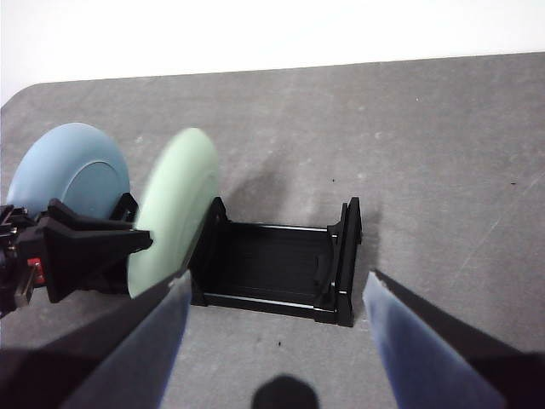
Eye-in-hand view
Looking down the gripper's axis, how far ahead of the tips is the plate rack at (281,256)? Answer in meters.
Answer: 0.307 meters in the pointing direction.
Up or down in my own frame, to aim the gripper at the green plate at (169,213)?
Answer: Shift down.
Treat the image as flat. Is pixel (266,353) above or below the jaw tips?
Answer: Pixel (266,353) appears below the jaw tips in the image.
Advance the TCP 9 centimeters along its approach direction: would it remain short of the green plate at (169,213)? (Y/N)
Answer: Y
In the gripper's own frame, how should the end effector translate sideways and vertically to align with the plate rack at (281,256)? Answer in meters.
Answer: It's 0.003 meters to the right and 0.162 meters down.
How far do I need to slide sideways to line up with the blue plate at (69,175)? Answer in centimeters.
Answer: About 21.2 centimeters to the left, I think.
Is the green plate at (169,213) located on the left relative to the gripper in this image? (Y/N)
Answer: Y
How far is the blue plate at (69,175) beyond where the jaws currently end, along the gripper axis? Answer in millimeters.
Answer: Looks like 259 millimeters.
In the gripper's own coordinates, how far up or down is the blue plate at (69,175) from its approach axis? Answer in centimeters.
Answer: It's 4.2 centimeters down in the gripper's frame.
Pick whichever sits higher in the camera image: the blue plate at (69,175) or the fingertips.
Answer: In the camera image, the blue plate at (69,175) appears higher than the fingertips.
